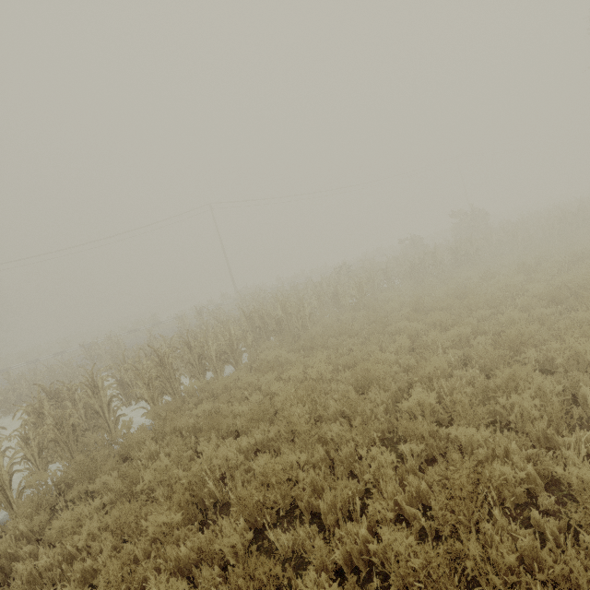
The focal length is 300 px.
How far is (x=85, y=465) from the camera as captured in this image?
226 inches

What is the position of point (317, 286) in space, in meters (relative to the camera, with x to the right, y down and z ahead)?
(1.28, -0.50, 16.77)

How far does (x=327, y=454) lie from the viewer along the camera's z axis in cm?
474

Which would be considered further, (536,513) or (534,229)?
(534,229)

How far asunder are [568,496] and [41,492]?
8259mm

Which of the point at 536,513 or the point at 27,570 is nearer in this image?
the point at 536,513

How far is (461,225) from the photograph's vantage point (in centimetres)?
2442

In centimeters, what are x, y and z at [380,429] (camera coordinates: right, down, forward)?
(141, 221, 486)

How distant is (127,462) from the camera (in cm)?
591

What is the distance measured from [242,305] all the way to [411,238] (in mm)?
15033

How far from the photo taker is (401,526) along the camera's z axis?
3172 millimetres

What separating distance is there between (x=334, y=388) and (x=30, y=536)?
5588mm

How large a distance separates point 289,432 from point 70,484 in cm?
476

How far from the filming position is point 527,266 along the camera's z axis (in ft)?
38.5

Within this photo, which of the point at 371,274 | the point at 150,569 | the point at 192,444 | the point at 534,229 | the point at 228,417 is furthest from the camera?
the point at 534,229

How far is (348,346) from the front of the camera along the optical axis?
8977mm

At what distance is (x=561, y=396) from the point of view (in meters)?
4.31

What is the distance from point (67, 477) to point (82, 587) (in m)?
2.81

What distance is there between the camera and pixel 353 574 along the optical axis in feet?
9.78

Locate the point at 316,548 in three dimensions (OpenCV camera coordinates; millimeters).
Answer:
(219, 2569, 2984)

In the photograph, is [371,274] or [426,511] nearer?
[426,511]

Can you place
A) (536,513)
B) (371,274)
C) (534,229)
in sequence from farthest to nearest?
1. (534,229)
2. (371,274)
3. (536,513)

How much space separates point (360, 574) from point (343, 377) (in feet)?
13.0
